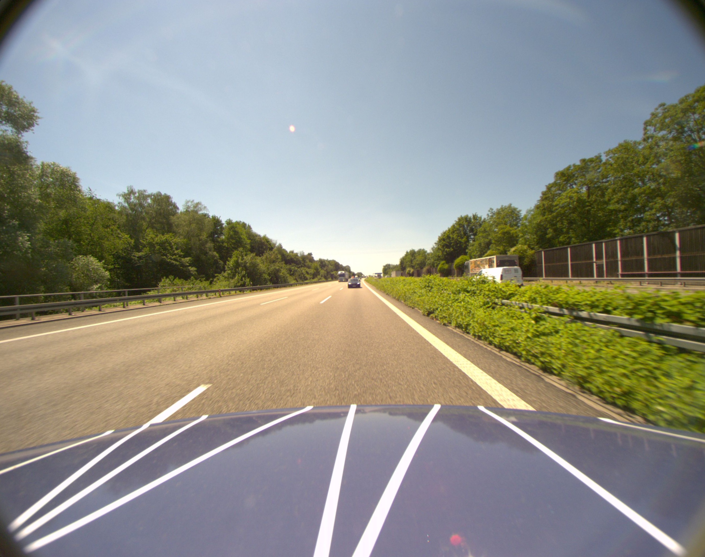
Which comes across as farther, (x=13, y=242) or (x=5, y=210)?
(x=5, y=210)

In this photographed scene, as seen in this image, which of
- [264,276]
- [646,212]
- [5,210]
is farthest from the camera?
[264,276]

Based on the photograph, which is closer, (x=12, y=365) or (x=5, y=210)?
(x=12, y=365)

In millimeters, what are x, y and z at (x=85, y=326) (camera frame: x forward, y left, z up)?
(9751, 10565, -1778)

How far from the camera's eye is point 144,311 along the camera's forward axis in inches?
549

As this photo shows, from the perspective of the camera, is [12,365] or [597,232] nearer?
[12,365]

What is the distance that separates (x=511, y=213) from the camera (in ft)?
139

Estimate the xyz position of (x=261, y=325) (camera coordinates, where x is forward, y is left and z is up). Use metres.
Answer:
(9.00, 3.35, -1.60)

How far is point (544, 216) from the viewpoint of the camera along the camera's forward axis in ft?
117

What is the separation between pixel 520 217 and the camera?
4189 cm

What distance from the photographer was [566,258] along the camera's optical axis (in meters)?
28.8

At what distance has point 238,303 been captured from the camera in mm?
16527

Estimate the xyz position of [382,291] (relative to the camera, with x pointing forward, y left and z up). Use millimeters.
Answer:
(25856, -2927, -1054)

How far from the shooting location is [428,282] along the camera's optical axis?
14.9 m

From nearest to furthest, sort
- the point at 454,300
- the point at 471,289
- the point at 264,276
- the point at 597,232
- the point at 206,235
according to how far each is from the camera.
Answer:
1. the point at 471,289
2. the point at 454,300
3. the point at 597,232
4. the point at 264,276
5. the point at 206,235

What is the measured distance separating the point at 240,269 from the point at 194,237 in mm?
26231

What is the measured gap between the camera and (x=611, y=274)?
23485mm

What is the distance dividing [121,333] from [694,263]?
109 feet

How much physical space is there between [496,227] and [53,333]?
5414cm

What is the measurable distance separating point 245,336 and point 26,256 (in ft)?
75.1

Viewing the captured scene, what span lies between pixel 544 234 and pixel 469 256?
72.8 feet

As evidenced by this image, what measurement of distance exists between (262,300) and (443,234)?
62641mm

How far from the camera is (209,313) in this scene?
494 inches
